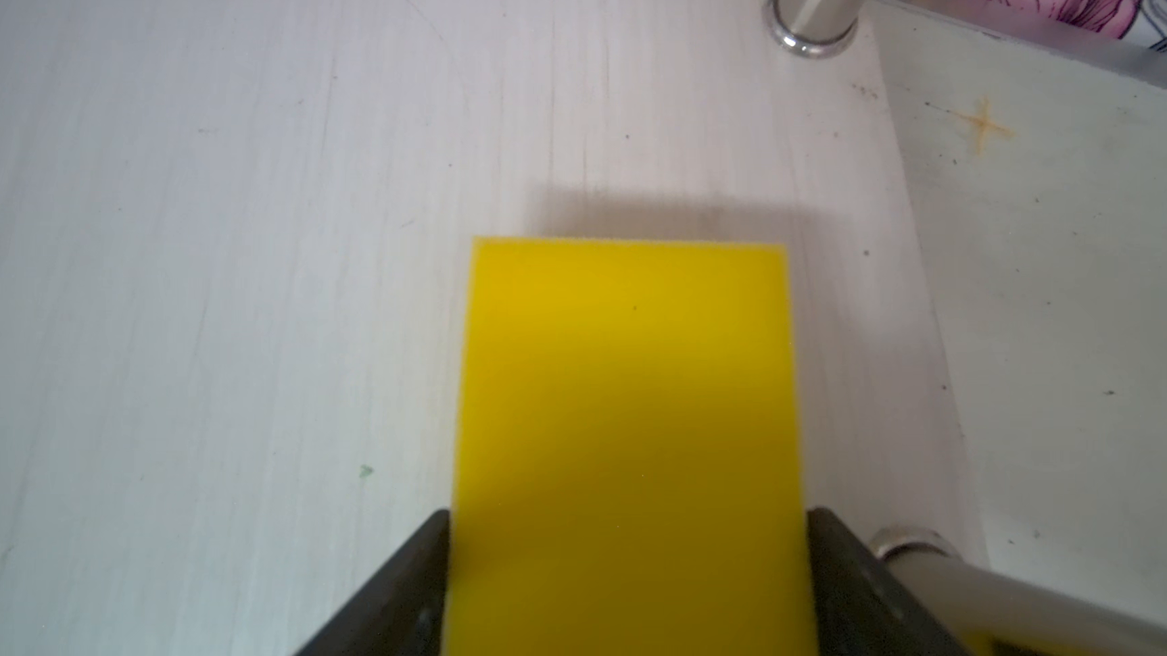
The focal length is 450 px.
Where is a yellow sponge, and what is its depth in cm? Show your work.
Location: (631, 511)
Edge pixels: (457, 447), (797, 447)
Span in pixels = 797 − 457 = 340 px
Actual span ≈ 6.7 cm
Distance from the camera = focal length × actual span ÷ span in pixels = 450 × 6.7 ÷ 340 = 8.9 cm
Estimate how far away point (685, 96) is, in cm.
14.2
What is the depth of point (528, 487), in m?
0.087
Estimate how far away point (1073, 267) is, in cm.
20.1
